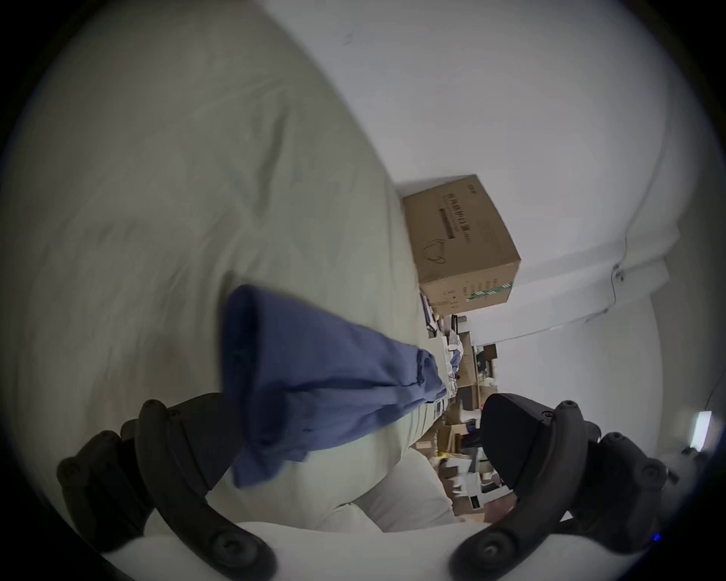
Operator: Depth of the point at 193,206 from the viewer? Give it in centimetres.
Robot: 12.1
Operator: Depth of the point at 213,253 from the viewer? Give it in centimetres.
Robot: 13.4
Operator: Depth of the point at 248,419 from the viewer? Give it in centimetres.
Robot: 12.5
